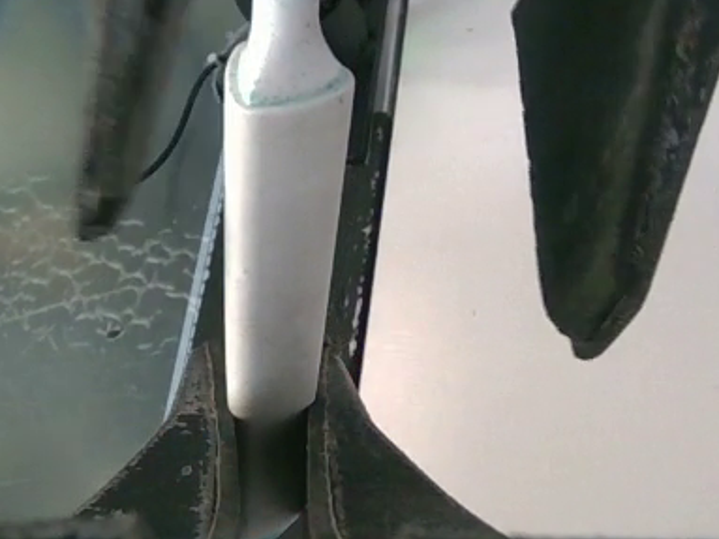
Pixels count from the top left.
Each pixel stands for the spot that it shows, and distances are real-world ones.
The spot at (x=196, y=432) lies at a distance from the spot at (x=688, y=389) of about 15.6 inches.
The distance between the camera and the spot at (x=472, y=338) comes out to 19.4 inches.
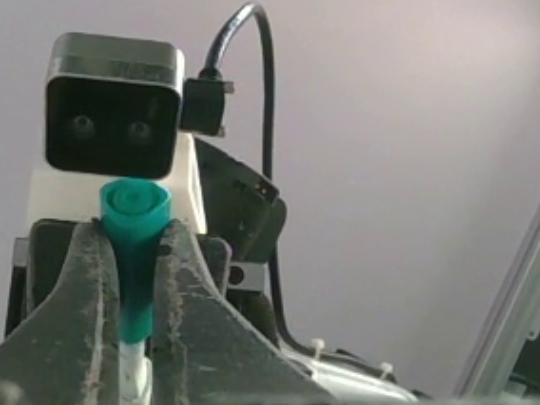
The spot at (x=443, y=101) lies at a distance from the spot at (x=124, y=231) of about 30.2 inches.
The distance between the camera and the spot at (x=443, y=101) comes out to 34.0 inches.
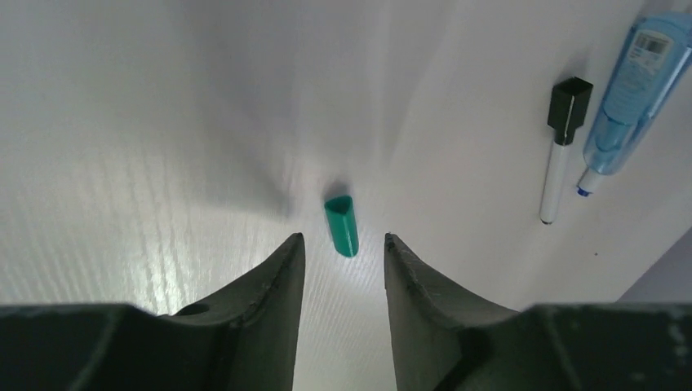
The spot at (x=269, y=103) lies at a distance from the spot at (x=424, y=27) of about 2.4 inches.
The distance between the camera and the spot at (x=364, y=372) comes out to 11.1 inches.
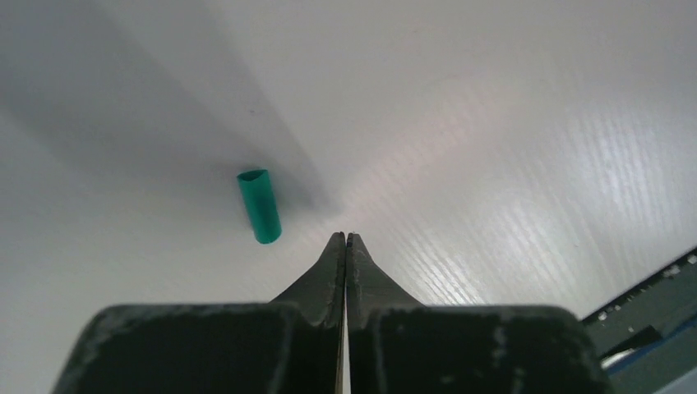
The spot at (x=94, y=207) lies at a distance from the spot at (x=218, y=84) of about 2.8 inches.
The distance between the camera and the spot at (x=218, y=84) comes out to 5.2 inches.
